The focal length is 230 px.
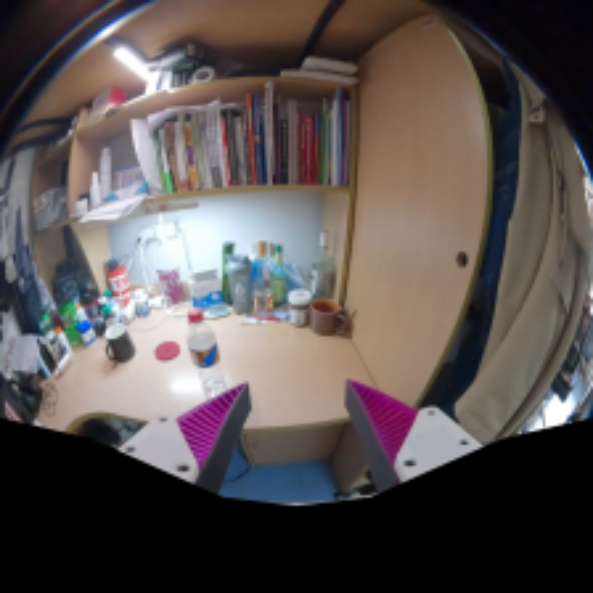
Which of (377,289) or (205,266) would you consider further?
(205,266)

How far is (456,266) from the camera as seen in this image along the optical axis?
11.78 inches

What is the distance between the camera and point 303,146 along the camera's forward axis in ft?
1.998

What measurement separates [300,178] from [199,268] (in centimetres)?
66.3

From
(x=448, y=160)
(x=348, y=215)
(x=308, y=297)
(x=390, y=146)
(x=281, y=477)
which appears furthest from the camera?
(x=281, y=477)

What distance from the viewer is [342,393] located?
1.898 ft

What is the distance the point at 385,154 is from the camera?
0.456 m

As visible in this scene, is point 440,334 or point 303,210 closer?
point 440,334

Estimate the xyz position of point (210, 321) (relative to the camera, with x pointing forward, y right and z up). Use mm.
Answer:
(841, -336, -101)

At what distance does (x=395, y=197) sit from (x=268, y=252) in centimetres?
49.3

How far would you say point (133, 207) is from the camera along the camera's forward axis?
506mm

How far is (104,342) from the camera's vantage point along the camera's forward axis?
0.645m

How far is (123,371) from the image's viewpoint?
1.790 ft

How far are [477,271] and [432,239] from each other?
0.377 feet

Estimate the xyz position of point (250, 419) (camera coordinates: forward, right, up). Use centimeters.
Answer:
(49.0, -11.5, -29.9)

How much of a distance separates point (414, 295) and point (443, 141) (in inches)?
12.13

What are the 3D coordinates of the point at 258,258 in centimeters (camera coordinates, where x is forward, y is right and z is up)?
(86.8, -15.2, 14.2)

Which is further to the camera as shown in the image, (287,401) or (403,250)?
(287,401)

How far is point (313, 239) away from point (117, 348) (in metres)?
0.946

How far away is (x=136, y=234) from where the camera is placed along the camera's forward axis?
0.859m

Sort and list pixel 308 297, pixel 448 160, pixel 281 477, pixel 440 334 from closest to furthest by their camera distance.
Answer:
pixel 448 160 < pixel 440 334 < pixel 308 297 < pixel 281 477

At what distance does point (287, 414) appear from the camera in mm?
513

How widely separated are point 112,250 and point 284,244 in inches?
34.80
